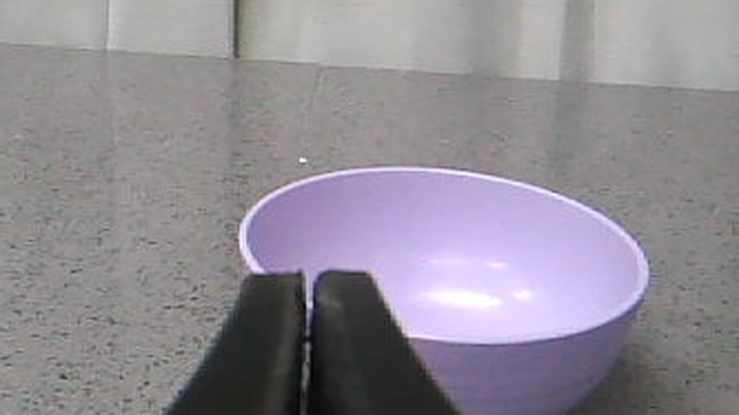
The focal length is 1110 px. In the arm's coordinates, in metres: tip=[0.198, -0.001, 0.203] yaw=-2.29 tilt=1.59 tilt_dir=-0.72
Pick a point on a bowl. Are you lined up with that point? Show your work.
Bowl: at (458, 287)
Going straight down, the gripper lands: below the image
Error right in the image: about 0.061 m
Error up in the image: about 0.260 m
Image right, in the arm's axes = (cos(yaw), sin(yaw)) = (cos(-2.29), sin(-2.29)) = (-0.659, -0.752)
Image up, in the arm's axes = (-sin(yaw), cos(yaw)) = (0.752, -0.659)
Move = error right * image right + error up * image up = 0.061 * (-0.659, -0.752) + 0.260 * (0.752, -0.659) = (0.155, -0.217) m
Goal = tip + move = (0.198, -0.001) + (0.155, -0.217) = (0.353, -0.218) m
Length of the move = sqrt(0.155^2 + (-0.217)^2) = 0.267 m
Lined up (within 0.02 m)? 0.267 >= 0.02, so no
